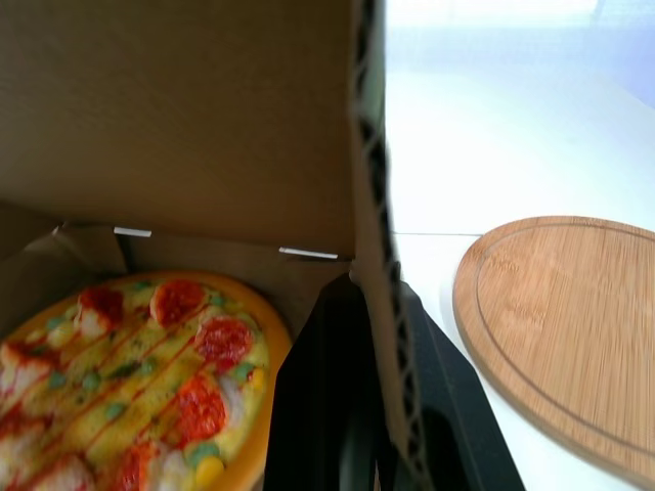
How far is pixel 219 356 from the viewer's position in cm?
20.9

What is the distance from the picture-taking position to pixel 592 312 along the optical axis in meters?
0.25

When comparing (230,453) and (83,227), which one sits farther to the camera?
(83,227)

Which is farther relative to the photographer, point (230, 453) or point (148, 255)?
point (148, 255)

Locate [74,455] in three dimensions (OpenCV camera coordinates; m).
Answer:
(-0.110, 0.090, 0.172)

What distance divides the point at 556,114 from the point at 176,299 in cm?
52.9

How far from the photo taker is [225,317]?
22.9 centimetres

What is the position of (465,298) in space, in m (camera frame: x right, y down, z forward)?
(0.091, 0.034, 0.265)

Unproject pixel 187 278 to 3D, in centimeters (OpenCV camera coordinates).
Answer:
(-8.7, 2.0, 24.7)

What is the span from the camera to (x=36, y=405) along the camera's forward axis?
192mm

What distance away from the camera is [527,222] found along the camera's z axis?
322 millimetres

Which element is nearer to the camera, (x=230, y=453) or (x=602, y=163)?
(x=230, y=453)

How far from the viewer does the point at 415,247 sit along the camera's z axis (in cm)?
31.5

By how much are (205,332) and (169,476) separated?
74mm

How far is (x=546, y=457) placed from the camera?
0.19 metres

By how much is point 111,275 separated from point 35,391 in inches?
3.31

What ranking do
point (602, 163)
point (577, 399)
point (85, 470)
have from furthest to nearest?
point (602, 163) → point (577, 399) → point (85, 470)

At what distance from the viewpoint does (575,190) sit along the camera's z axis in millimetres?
379

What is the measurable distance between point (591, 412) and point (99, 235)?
29.3 cm

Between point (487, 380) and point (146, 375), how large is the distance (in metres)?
0.19

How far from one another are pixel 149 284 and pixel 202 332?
5.4 cm

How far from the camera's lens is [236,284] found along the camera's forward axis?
23.9cm

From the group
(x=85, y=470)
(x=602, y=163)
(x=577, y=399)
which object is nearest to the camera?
(x=85, y=470)
